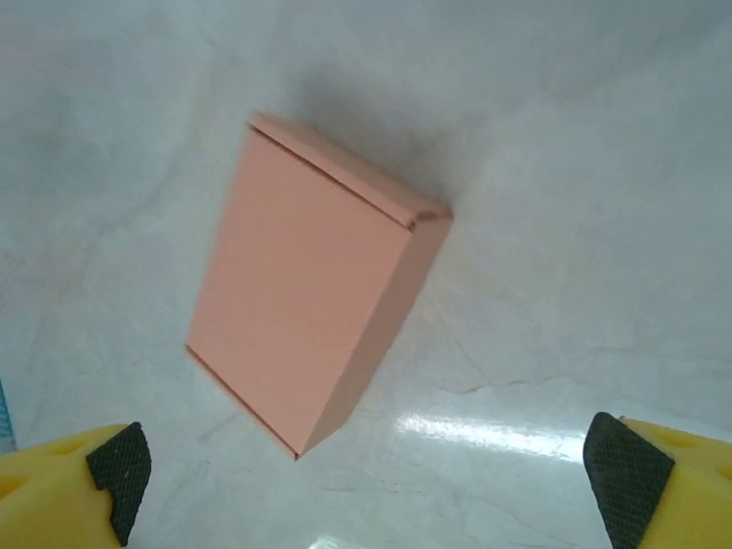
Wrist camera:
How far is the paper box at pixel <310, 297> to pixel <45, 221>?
Approximately 387 millimeters.
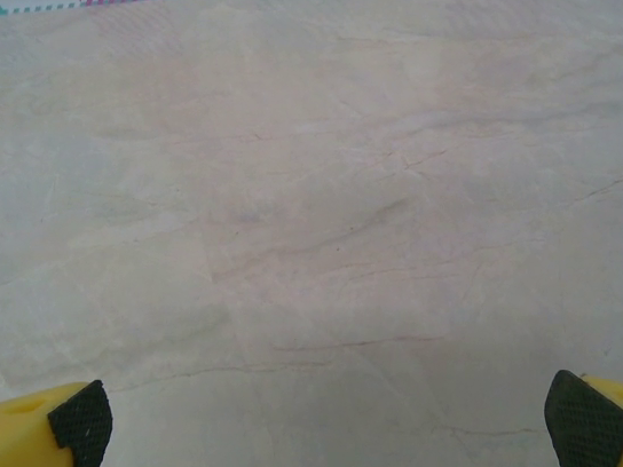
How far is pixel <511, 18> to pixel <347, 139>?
Approximately 158 millimeters.
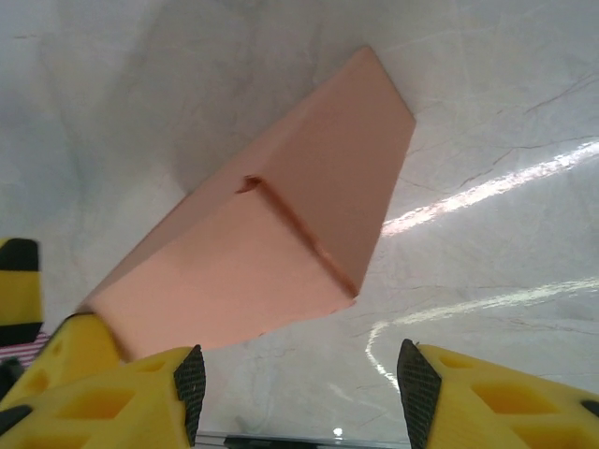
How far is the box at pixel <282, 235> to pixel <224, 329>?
Approximately 55 millimeters.
